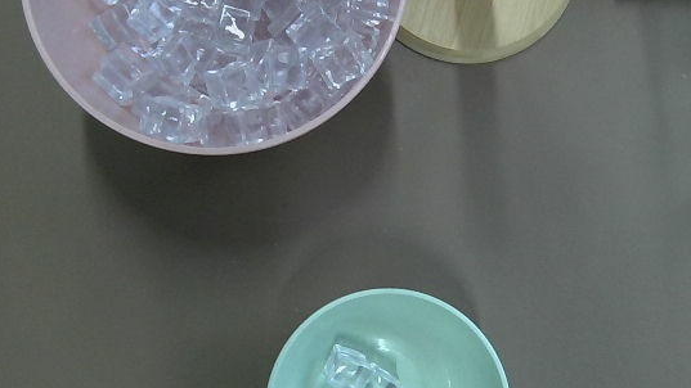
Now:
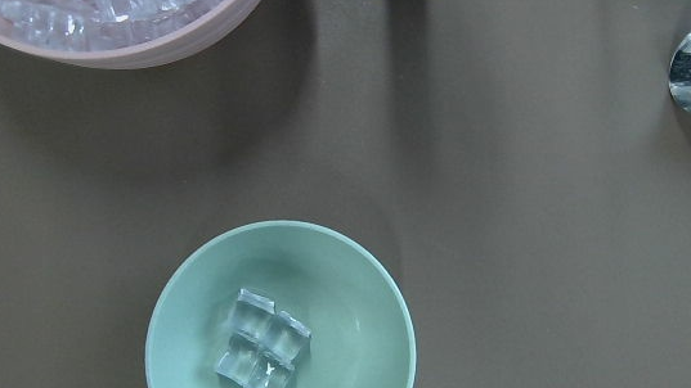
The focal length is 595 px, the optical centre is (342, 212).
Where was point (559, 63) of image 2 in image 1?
[616, 128]
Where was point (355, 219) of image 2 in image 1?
[435, 275]
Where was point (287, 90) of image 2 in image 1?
[368, 157]
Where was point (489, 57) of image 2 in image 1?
[553, 123]
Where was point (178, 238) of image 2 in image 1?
[271, 297]
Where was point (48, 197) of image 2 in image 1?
[147, 262]
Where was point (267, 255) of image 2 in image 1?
[361, 314]
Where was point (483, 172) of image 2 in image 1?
[551, 230]
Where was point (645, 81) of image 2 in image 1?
out of view
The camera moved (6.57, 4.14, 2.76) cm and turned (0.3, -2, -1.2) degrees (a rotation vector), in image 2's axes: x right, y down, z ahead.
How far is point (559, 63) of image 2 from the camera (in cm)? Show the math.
In image 1: (616, 128)
Lens distortion: small
Without the rotation = (616, 128) rotated by (-0.3, 2, 1.2) degrees = (643, 136)
Shift in x = 643 - 559 = 84 px
Pixels from centre = 643 - 342 = 301 px
Depth = (focal length * move right - pixels from centre * move ahead) / shift = (595 * 6.57 - 301 * 2.76) / 84 = (3909.15 - 830.76) / 84 = 3078.39 / 84 = 36.6 cm
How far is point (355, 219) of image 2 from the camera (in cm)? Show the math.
In image 1: (435, 275)
Lens distortion: small
Without the rotation = (435, 275) rotated by (-0.3, 2, 1.2) degrees = (455, 281)
Shift in x = 455 - 355 = 100 px
Pixels from centre = 455 - 342 = 113 px
Depth = (focal length * move right - pixels from centre * move ahead) / shift = (595 * 6.57 - 113 * 2.76) / 100 = (3909.15 - 311.88) / 100 = 3597.27 / 100 = 36.0 cm
